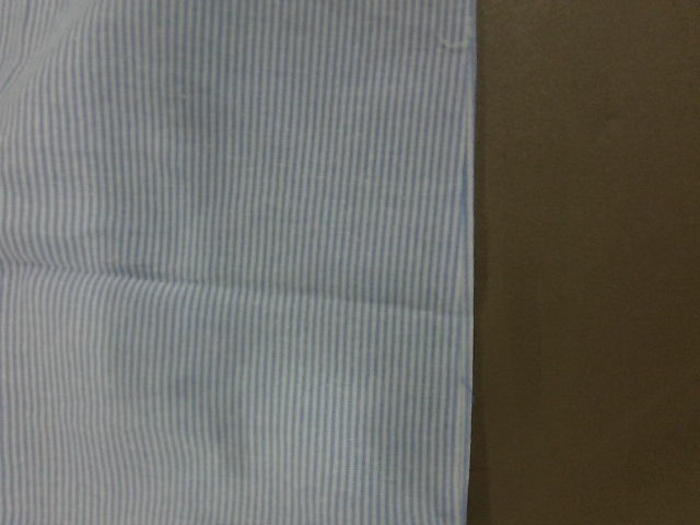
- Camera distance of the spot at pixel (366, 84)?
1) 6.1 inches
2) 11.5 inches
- 1
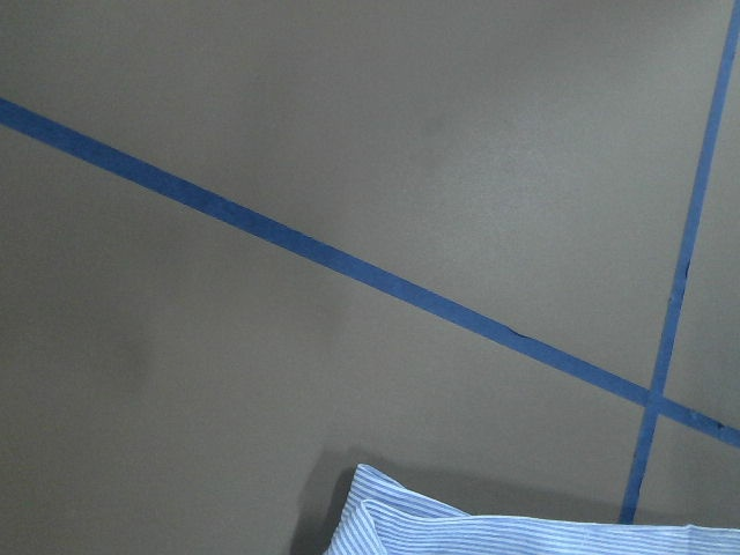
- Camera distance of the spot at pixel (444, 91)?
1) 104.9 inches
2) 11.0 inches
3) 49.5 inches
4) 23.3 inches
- 2
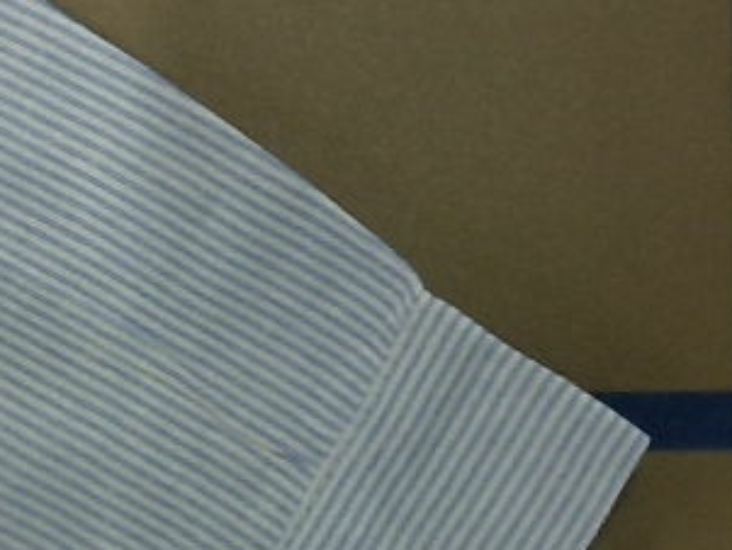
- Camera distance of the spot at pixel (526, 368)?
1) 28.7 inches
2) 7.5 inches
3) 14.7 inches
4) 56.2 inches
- 2
